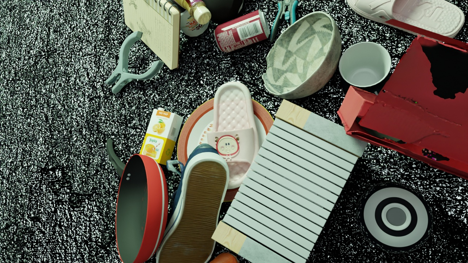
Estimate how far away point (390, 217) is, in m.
0.525
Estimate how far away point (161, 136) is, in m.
0.746
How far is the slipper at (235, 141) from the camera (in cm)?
67.3
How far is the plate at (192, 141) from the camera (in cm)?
71.5
